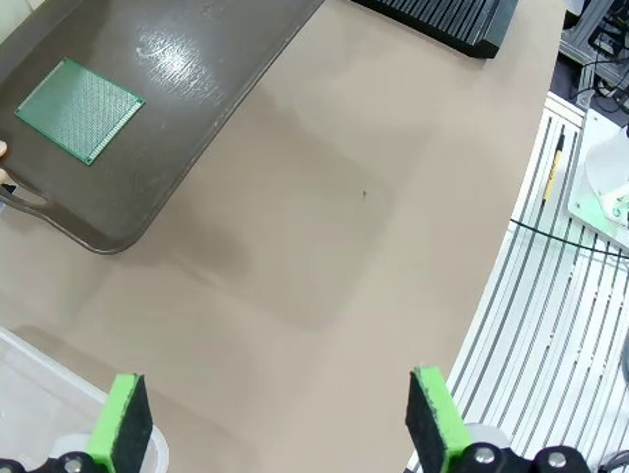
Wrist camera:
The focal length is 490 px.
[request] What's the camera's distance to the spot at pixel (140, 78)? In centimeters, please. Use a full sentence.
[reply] Measured from the camera, the spot at pixel (140, 78) is 45 cm away.
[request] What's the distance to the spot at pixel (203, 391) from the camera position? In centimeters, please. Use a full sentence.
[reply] Seen from the camera, the spot at pixel (203, 391) lies at a depth of 51 cm.
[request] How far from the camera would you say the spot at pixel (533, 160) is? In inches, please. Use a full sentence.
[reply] Measured from the camera, the spot at pixel (533, 160) is 32 in away.
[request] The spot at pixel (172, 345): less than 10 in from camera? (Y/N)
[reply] N
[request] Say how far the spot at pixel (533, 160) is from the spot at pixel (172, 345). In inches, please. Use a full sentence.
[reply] The direct distance between the spot at pixel (533, 160) and the spot at pixel (172, 345) works out to 26 in.
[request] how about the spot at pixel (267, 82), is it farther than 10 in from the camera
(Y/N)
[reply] Y
